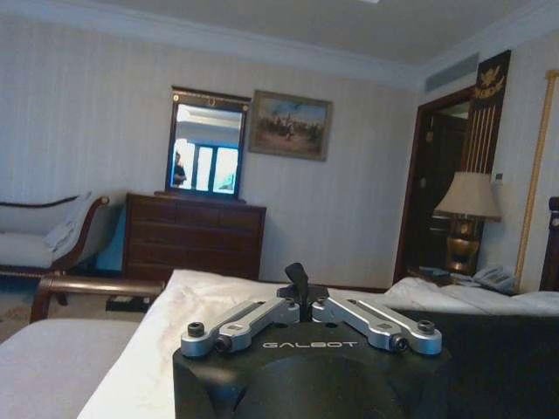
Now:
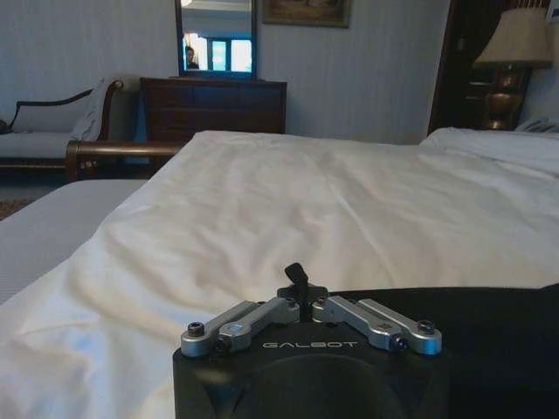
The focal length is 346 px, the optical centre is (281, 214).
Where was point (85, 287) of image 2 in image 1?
out of view
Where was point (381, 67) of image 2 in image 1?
[353, 197]
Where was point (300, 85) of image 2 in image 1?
[279, 206]
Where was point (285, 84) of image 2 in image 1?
[264, 209]
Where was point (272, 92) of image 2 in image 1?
[252, 216]
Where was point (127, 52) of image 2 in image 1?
[118, 166]
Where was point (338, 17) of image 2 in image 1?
[316, 151]
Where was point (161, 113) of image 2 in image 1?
[141, 226]
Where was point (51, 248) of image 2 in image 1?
out of view
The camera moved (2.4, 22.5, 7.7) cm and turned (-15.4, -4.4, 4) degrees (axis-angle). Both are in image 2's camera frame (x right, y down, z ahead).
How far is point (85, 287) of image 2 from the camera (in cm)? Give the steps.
Same point in image 1: out of view, so can't triangulate
Depth ≈ 34.0 cm
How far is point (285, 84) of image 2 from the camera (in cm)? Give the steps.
Same point in image 1: (264, 209)
Lens distortion: small
With the camera's turn undone = (264, 209) rotated by (15.4, 4.4, -4) degrees = (287, 114)
Parallax in y = 114 - 84 = 30 px
Pixels from centre = 114 - 214 = -100 px
Depth = (focal length × move down - pixels from centre × move ahead) / parallax = (346 × 22.5 - (-100) × 7.7) / 30 = (7785 - (-770)) / 30 = 8555 / 30 = 285.2 cm
